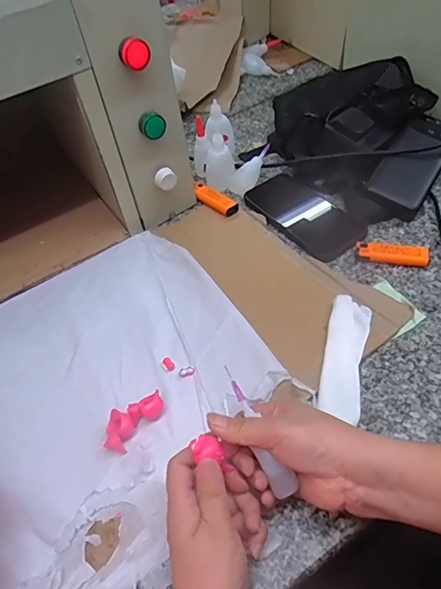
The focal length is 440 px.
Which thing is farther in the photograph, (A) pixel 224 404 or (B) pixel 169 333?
(B) pixel 169 333

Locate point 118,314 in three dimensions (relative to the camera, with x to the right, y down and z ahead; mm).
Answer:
(-113, 22, 485)

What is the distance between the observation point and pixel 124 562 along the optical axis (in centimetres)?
33.6

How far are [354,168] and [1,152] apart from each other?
1.768 ft

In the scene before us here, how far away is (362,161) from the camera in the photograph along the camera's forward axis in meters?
0.59

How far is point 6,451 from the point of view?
0.39m

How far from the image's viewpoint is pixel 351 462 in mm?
296

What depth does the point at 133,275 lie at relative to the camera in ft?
1.70

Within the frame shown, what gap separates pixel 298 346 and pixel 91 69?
1.124ft

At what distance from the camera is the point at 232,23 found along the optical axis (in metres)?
0.88

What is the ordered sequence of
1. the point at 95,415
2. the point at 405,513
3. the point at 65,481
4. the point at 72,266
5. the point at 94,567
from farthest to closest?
1. the point at 72,266
2. the point at 95,415
3. the point at 65,481
4. the point at 94,567
5. the point at 405,513

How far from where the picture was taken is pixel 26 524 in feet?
1.16

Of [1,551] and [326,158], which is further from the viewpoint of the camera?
[326,158]

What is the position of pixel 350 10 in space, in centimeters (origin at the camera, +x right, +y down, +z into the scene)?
(23.4, -51.1, 78.4)

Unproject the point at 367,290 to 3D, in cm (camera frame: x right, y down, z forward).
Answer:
(16.3, -0.4, 48.3)

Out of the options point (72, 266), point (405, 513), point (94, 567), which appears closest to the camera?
point (405, 513)

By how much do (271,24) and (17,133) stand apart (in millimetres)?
596

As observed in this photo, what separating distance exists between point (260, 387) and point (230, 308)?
0.10 m

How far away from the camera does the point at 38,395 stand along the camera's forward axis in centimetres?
42.8

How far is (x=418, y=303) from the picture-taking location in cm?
47.1

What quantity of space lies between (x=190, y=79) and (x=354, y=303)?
23.41 inches

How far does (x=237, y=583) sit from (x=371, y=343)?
10.27 inches

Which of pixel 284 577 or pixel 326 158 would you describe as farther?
pixel 326 158
